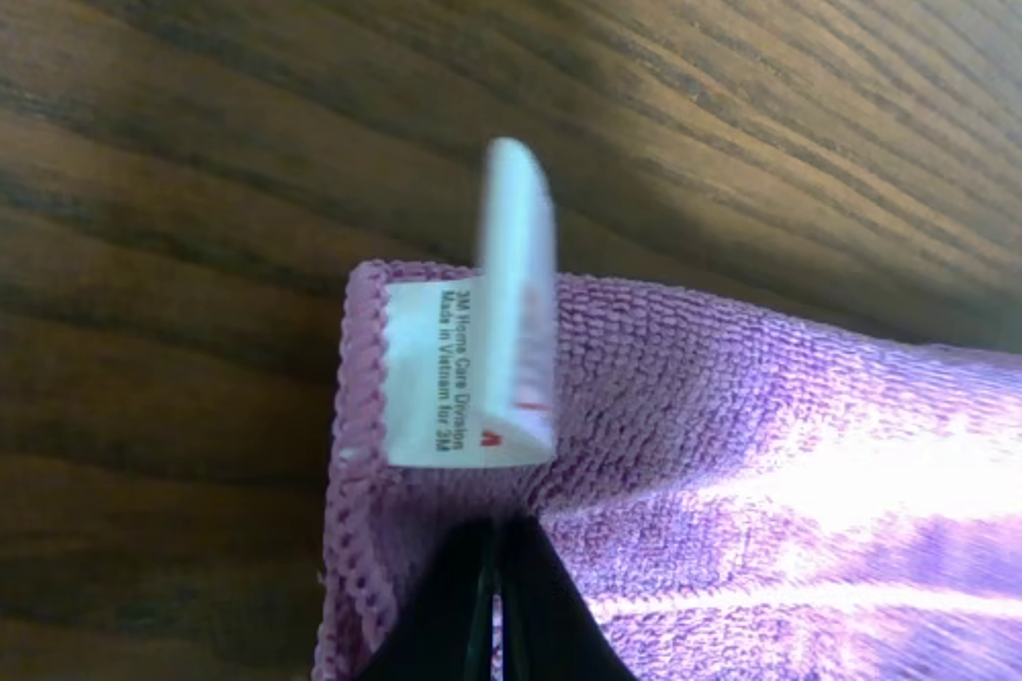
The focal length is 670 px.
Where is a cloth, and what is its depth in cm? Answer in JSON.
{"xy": [834, 504], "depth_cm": 13.0}
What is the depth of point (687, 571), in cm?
11.5
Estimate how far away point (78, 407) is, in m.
0.071
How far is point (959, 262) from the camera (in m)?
0.170
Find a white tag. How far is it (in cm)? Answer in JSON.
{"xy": [471, 326], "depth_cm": 8.5}
